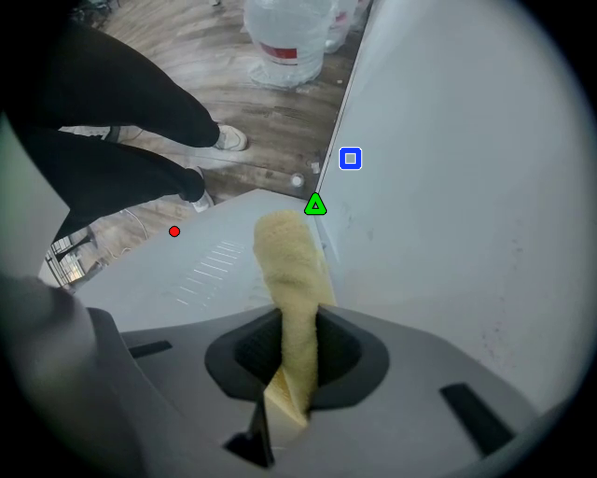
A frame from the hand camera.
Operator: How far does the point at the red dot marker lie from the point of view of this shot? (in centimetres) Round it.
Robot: About 18 cm.
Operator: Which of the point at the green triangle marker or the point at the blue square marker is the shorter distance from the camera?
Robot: The point at the blue square marker.
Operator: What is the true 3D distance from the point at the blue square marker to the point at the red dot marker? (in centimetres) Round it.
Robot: About 38 cm.
